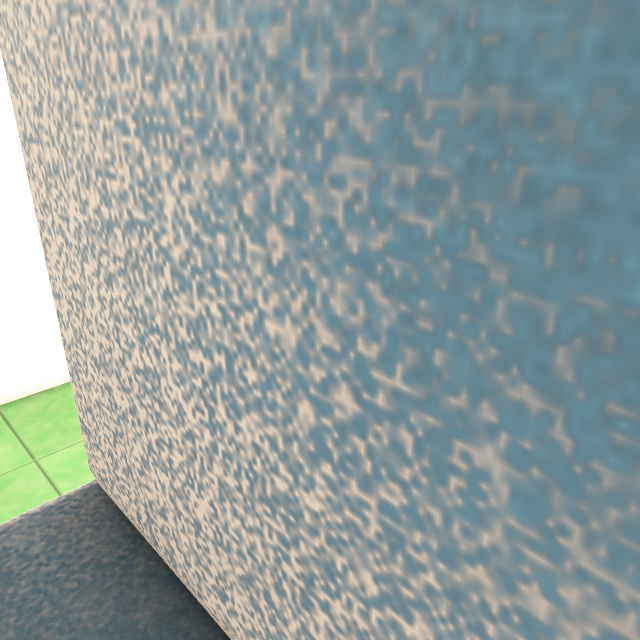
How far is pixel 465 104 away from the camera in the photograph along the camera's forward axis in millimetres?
84

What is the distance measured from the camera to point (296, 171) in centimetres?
11.7

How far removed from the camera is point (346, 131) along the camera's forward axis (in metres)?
0.104

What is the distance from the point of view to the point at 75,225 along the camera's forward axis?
8.86 inches

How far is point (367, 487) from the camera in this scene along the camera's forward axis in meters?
0.130

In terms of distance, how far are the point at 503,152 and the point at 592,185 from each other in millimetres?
14

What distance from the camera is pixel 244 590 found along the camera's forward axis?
0.203m

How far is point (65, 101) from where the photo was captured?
0.646 ft

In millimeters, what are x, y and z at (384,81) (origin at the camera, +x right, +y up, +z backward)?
(11, 42, -94)

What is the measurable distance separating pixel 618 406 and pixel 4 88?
4.724 feet

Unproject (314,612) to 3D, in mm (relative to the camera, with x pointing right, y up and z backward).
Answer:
(-2, -92, -167)

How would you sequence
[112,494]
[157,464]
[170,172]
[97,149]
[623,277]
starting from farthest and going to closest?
[112,494], [157,464], [97,149], [170,172], [623,277]

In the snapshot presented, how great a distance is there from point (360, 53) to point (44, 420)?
1.438m

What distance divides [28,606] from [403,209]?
29.0 centimetres

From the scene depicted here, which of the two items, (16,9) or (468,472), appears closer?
(468,472)

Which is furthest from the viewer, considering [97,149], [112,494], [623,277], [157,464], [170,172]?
[112,494]

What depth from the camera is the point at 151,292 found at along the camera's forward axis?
7.43 inches

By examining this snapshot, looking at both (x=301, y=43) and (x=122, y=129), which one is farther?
(x=122, y=129)

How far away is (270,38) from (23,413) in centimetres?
147.2

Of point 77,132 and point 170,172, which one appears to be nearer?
point 170,172

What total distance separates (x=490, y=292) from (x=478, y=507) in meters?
0.045

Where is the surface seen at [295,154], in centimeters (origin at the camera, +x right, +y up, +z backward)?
(-0.5, 3.6, -11.6)

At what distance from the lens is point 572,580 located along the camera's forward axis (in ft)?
0.310
